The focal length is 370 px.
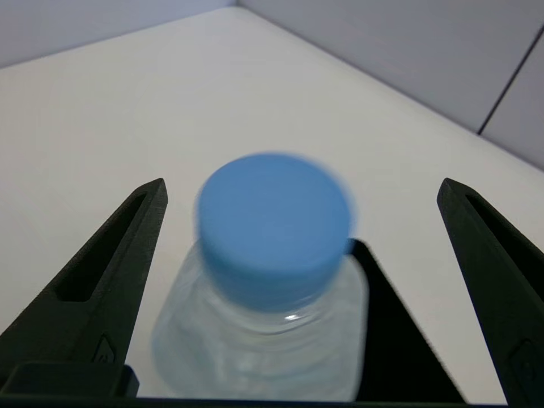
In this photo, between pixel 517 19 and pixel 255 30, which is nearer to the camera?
pixel 517 19

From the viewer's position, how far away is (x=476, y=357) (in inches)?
9.43

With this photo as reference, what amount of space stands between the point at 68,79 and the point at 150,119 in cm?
13.9

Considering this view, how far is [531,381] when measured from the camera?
0.260 feet

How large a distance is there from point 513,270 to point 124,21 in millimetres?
569

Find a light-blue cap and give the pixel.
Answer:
(272,227)

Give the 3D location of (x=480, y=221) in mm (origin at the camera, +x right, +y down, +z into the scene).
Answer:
(60, 5, 105)

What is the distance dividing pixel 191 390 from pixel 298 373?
0.07 m

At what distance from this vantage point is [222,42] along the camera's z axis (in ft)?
1.77

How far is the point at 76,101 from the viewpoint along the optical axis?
0.42 meters

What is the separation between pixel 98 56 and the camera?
489 millimetres

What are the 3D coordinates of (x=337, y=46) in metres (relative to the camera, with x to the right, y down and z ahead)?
(0.087, -0.210, 0.490)

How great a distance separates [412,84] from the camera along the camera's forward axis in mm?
432

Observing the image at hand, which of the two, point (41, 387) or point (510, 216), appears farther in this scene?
point (510, 216)

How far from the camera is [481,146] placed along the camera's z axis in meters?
0.40

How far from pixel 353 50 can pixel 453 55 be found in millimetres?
132

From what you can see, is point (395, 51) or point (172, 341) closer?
point (172, 341)

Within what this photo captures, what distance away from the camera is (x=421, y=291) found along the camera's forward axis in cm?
27.2
